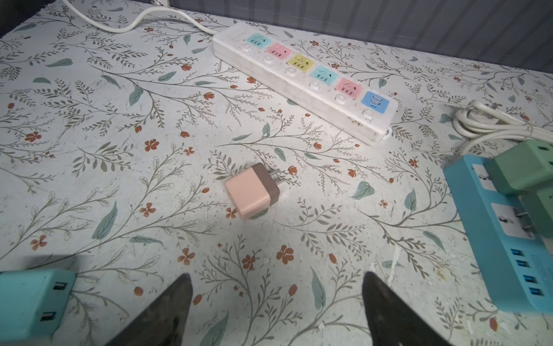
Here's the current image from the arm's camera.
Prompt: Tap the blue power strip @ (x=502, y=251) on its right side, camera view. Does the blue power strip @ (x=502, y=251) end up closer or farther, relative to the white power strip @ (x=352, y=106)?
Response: Closer.

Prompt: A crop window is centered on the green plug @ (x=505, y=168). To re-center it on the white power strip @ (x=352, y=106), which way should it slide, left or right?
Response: Left.

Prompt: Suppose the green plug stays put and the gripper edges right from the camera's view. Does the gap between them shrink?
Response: Yes.

